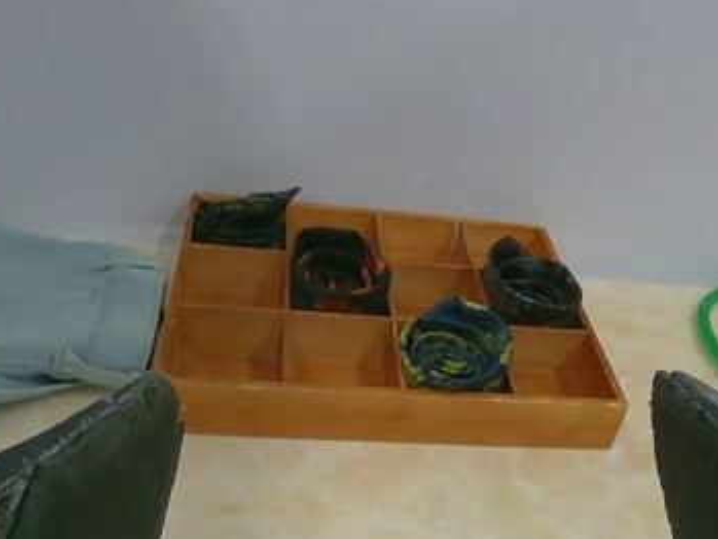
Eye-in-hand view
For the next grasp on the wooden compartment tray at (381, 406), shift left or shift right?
Left
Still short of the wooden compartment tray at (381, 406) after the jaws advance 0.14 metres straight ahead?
Yes
